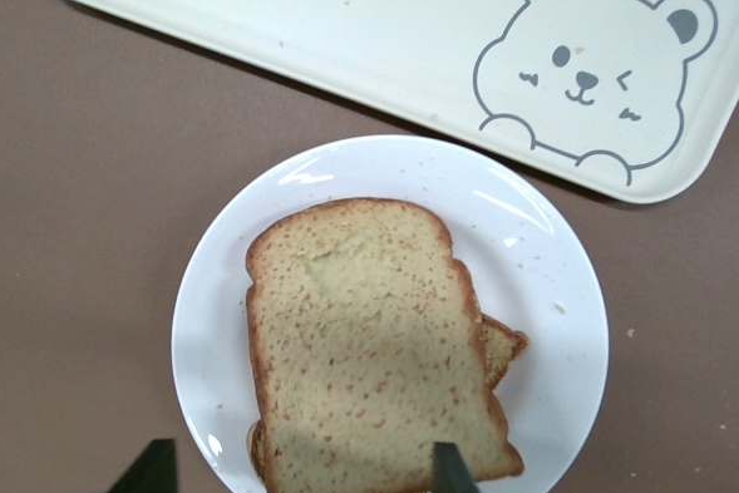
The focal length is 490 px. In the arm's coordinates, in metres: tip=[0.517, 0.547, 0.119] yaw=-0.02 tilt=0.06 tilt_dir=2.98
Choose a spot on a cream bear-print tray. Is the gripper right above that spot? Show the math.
Cream bear-print tray: at (349, 28)
Where the gripper would land: (324, 394)
Error right in the image ≈ 0.012 m
Error up in the image ≈ 0.184 m
Image right, in the arm's axes = (cos(yaw), sin(yaw)) = (cos(-0.02), sin(-0.02)) = (1.000, -0.020)
Image up, in the arm's axes = (-sin(yaw), cos(yaw)) = (0.020, 1.000)
Move = error right × image right + error up × image up = 0.012 × (1.000, -0.020) + 0.184 × (0.020, 1.000) = (0.016, 0.184) m
Goal = tip + move = (0.517, 0.547) + (0.016, 0.184) = (0.533, 0.731) m
Distance to move = √(0.016² + 0.184²) = 0.185 m
Lined up (within 0.02 m)? 0.185 ≥ 0.02, so no
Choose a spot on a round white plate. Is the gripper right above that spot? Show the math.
Round white plate: at (540, 292)
Where the gripper would land: (324, 394)
Error right in the image ≈ 0.110 m
Error up in the image ≈ 0.042 m
Image right, in the arm's axes = (cos(yaw), sin(yaw)) = (cos(-0.02), sin(-0.02)) = (1.000, -0.020)
Image up, in the arm's axes = (-sin(yaw), cos(yaw)) = (0.020, 1.000)
Move = error right × image right + error up × image up = 0.110 × (1.000, -0.020) + 0.042 × (0.020, 1.000) = (0.111, 0.040) m
Goal = tip + move = (0.517, 0.547) + (0.111, 0.040) = (0.628, 0.587) m
Distance to move = √(0.111² + 0.040²) = 0.118 m
Lined up (within 0.02 m)? 0.118 ≥ 0.02, so no
